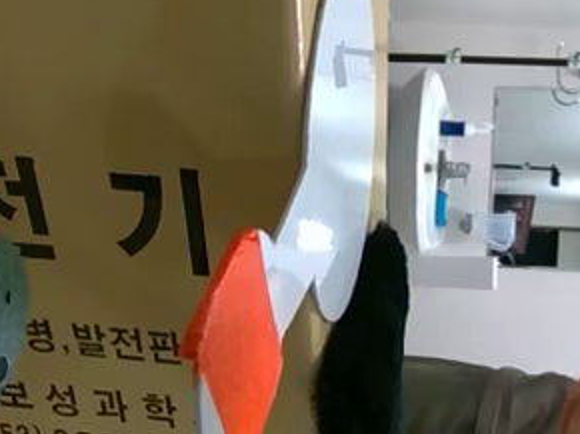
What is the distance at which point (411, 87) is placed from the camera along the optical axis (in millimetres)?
2169

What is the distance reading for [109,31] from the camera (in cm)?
12.2

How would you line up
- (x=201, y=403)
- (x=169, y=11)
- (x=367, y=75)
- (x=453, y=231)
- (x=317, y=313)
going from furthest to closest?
(x=453, y=231), (x=367, y=75), (x=317, y=313), (x=169, y=11), (x=201, y=403)

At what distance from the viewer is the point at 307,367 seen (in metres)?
0.143

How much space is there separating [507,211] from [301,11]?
2.574 metres

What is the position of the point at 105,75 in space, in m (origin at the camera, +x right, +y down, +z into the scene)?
(-0.028, -0.022, 0.126)

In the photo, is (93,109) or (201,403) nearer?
(201,403)

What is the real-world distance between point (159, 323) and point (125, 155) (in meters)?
0.033

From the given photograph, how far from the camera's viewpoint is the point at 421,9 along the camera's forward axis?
2.380 meters

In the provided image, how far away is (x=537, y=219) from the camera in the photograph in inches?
103.45

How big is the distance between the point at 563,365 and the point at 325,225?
7.821 feet

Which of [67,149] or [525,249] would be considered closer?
[67,149]

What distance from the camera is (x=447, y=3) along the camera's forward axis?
230.7cm

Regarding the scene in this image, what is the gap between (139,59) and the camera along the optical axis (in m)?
0.123

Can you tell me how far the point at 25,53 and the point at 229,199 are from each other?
0.038 meters

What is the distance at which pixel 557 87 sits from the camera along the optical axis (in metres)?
2.389

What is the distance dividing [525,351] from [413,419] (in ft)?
4.674

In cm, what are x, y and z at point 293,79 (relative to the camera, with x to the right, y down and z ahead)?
(0.1, -2.1, 11.9)

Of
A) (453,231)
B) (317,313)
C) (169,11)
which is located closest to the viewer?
(169,11)

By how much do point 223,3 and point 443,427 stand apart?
992 mm

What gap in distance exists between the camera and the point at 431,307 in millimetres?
2425

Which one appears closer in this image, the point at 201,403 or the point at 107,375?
the point at 201,403

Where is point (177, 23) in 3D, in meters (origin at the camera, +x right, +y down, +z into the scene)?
(-0.016, -0.028, 0.119)
